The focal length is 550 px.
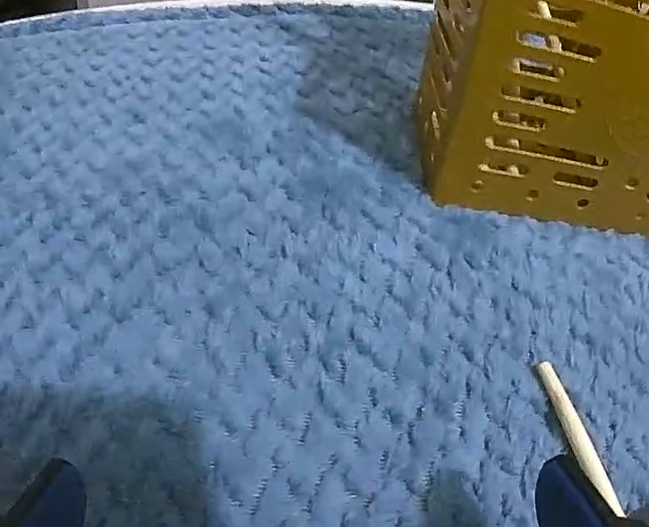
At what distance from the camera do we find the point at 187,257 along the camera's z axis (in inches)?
7.02

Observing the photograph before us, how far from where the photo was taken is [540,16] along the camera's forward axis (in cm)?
14.8

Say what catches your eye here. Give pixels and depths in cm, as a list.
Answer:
- blue towel (147,240): 18.1 cm
- yellow utensil holder (619,97): 16.5 cm

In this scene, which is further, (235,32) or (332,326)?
(235,32)

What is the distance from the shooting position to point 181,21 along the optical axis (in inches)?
11.90

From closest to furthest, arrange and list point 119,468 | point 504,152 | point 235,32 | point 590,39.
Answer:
1. point 119,468
2. point 590,39
3. point 504,152
4. point 235,32

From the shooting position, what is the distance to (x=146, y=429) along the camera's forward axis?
0.450 feet

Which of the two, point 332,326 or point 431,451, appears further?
point 332,326

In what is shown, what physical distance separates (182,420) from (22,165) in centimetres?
13.8

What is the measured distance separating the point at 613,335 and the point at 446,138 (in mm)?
91

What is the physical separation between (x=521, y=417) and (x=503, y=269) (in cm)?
5.7

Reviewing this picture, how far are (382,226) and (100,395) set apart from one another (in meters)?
0.110

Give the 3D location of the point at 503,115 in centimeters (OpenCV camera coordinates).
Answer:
(6.2, -5.2, 18.0)

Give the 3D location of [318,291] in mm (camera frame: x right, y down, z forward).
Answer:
(-2, 9, 173)

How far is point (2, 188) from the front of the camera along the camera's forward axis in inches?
7.70

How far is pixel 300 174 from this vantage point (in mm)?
211

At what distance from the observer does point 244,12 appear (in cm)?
31.0

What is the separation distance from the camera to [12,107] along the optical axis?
236 mm
